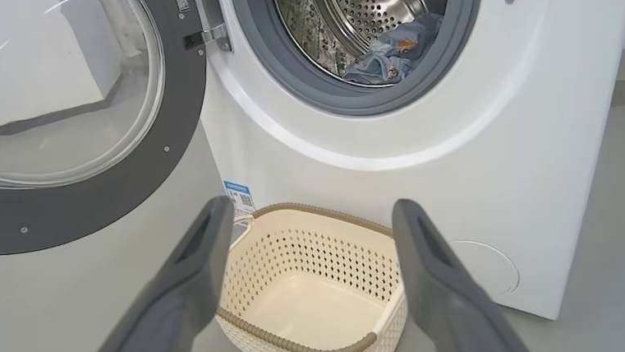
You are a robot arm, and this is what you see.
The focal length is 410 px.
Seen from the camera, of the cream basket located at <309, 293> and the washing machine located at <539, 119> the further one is the cream basket.
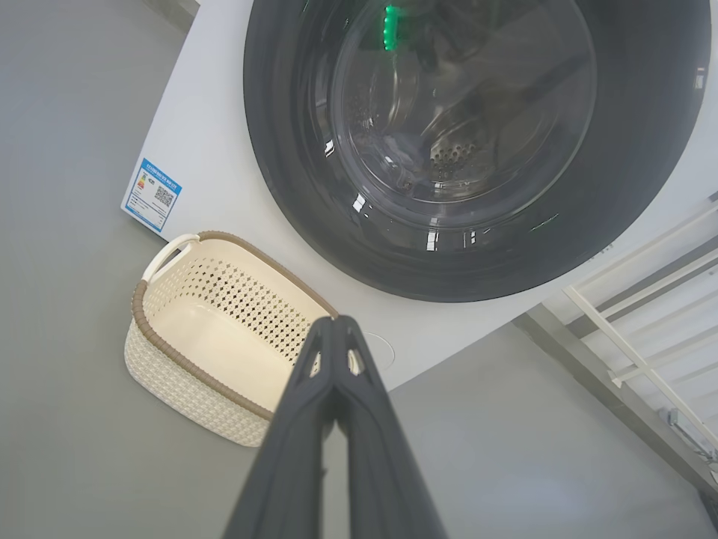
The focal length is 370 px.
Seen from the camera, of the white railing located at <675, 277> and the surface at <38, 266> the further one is the white railing located at <675, 277>.
